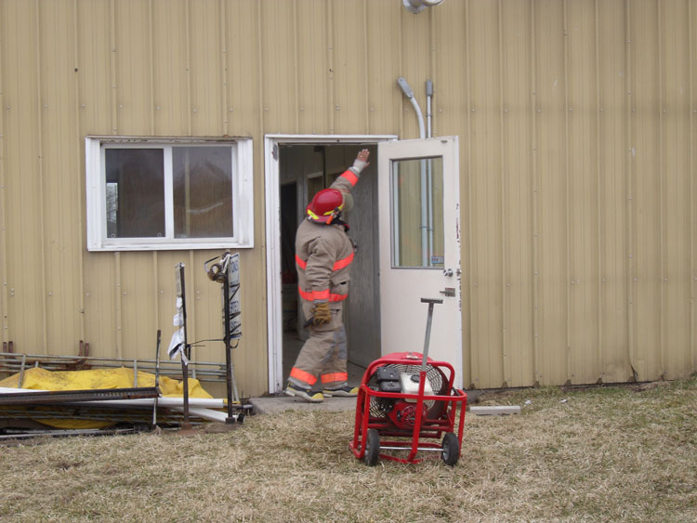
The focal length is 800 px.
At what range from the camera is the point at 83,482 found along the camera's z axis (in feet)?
16.2

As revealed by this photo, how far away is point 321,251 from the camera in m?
7.16

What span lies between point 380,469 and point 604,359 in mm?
3915

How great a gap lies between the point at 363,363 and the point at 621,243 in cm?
323

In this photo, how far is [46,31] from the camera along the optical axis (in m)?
7.30

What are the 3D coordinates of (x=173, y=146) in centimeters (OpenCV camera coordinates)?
(-168, -110, 764)

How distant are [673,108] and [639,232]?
1349 millimetres

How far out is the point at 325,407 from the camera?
7070 mm

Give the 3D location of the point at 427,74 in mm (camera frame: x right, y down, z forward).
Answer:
(779, -1854, 7910)

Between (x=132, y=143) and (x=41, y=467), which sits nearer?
(x=41, y=467)

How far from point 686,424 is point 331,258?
3258mm

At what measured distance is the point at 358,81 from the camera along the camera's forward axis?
7805mm

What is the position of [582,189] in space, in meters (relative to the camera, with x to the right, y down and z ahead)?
(2.40, -0.74, 8.17)

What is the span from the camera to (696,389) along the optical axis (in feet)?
25.5

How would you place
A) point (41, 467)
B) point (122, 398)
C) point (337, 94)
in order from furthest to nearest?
1. point (337, 94)
2. point (122, 398)
3. point (41, 467)

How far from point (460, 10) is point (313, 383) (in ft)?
12.9

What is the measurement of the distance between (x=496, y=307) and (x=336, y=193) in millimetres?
2062

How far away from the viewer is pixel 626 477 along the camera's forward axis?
5090mm

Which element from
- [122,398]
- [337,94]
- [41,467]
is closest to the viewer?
[41,467]

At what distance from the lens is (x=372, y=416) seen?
5.44 metres

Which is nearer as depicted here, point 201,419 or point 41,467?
point 41,467

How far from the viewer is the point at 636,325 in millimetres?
8250

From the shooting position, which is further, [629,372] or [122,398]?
[629,372]
